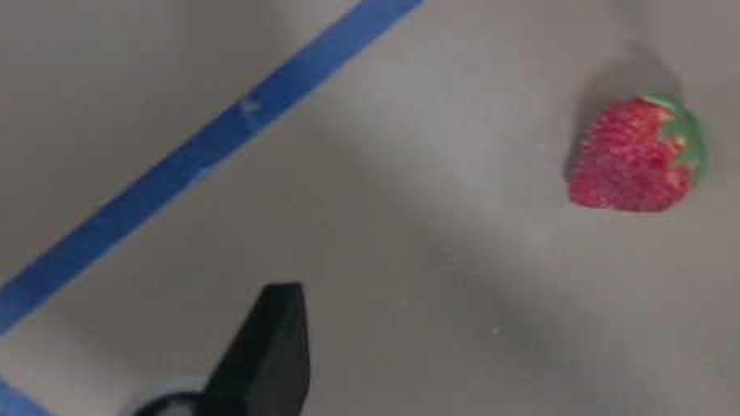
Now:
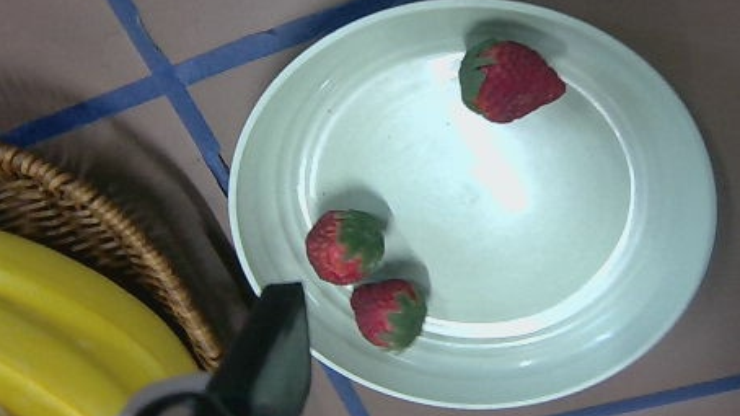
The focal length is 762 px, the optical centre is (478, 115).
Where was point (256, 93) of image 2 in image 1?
out of view
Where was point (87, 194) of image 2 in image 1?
out of view
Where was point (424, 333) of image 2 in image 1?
out of view
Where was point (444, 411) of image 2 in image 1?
out of view
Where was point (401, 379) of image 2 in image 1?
out of view
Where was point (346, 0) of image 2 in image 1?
out of view
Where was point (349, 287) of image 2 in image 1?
out of view
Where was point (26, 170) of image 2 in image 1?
out of view
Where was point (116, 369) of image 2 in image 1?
out of view
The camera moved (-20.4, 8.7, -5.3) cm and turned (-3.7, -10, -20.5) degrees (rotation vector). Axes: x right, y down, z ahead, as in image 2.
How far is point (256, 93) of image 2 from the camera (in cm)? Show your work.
In image 1: out of view, so can't triangulate
Estimated depth ≈ 31.4 cm
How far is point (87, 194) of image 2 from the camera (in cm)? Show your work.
In image 1: out of view, so can't triangulate
Estimated depth ≈ 29.7 cm
